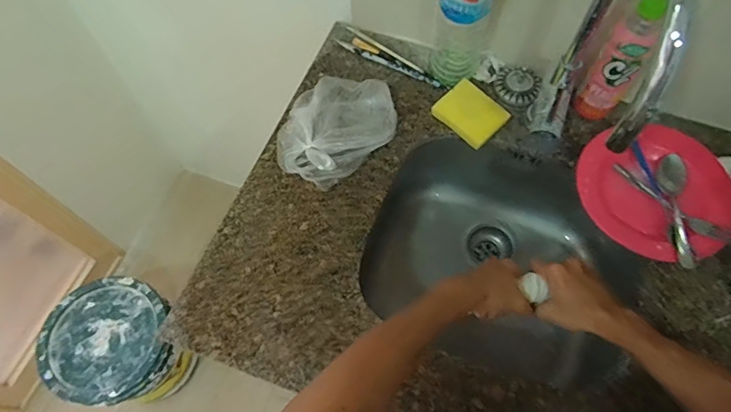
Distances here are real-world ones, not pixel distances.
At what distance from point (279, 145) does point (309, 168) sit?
0.227ft

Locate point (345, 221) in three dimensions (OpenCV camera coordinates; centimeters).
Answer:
(-2.8, 2.2, 68.1)

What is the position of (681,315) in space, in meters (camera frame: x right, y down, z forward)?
(0.415, 0.144, 0.601)

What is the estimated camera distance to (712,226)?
1.995ft

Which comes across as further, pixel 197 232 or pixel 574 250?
pixel 197 232

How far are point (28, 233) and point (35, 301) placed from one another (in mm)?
220

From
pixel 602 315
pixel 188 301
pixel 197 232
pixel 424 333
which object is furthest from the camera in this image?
pixel 197 232

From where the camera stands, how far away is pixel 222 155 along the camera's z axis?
62.36 inches

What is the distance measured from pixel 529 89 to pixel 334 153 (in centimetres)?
33.4

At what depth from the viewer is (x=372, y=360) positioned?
0.44 metres

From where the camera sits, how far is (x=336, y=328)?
0.61 metres

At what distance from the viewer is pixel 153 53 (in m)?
1.23

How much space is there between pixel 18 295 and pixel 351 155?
55.46 inches

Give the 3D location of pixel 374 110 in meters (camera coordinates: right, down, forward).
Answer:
(0.015, -0.152, 0.751)

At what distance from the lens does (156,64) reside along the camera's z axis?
1270 mm

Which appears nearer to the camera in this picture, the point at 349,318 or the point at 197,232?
the point at 349,318

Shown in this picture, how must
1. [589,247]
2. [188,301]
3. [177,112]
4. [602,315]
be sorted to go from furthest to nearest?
[177,112] > [589,247] > [188,301] > [602,315]

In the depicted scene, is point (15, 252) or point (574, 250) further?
point (15, 252)

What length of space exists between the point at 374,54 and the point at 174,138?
1.00 meters

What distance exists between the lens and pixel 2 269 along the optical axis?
1.51 meters

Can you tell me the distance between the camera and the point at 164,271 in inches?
59.74

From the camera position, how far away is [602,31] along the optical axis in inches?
24.32

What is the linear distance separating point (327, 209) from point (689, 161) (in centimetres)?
52.9
